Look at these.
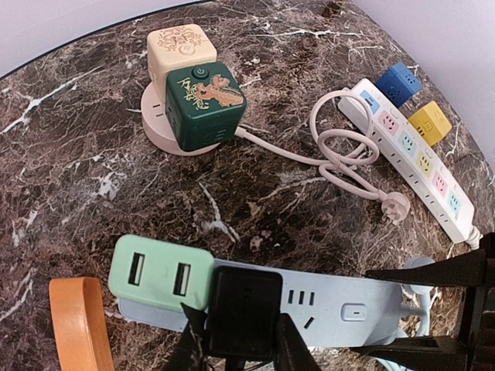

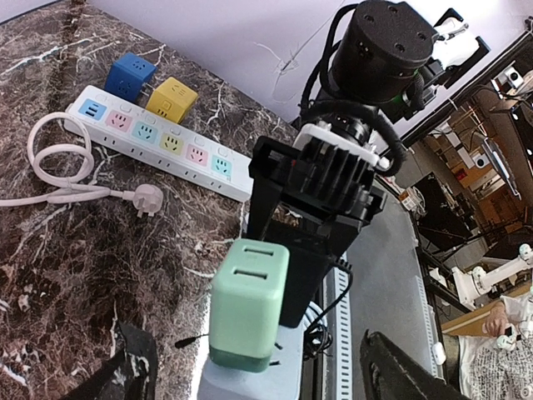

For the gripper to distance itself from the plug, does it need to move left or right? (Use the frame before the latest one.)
right
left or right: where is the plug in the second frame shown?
left
